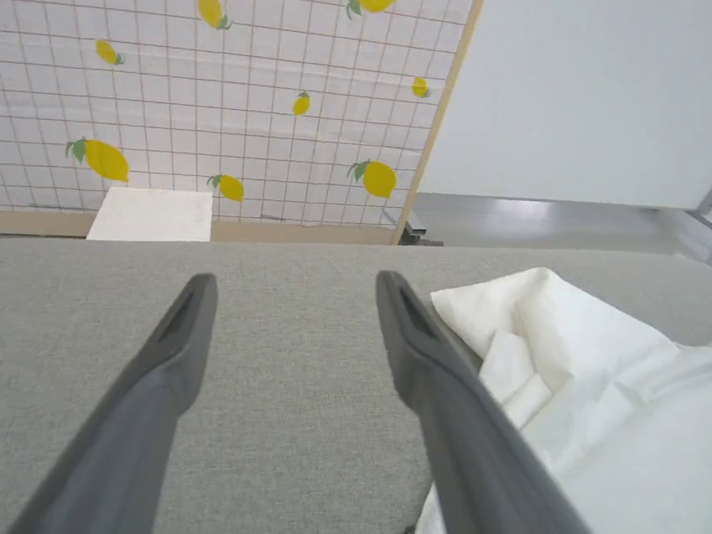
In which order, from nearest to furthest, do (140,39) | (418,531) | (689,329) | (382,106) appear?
(418,531), (689,329), (140,39), (382,106)

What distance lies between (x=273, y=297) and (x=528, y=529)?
0.311 m

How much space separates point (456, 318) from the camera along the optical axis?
359 millimetres

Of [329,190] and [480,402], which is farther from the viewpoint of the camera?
[329,190]

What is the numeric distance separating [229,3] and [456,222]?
870mm

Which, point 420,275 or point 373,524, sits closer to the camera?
point 373,524

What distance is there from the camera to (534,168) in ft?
4.139

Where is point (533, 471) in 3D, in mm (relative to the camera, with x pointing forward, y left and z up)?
(66, -26, -31)

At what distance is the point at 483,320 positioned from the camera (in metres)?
0.349

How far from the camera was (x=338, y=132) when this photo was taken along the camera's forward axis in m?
0.850

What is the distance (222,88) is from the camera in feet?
2.395

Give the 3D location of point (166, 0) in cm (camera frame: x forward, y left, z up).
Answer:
(61.6, 30.9, 44.3)

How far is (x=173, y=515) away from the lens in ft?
0.675

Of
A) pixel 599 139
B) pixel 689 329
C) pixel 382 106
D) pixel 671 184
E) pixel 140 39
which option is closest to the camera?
pixel 689 329

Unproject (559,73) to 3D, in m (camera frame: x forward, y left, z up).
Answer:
(1.085, -0.497, 0.480)

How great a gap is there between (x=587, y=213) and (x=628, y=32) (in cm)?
61.0

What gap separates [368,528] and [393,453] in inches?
1.90

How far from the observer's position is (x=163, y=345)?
0.076m

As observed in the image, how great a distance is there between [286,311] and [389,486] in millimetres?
152

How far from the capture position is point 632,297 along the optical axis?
1.661 feet

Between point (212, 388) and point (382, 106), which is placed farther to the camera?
point (382, 106)

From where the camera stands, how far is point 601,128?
48.41 inches

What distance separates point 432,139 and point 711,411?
2.256ft
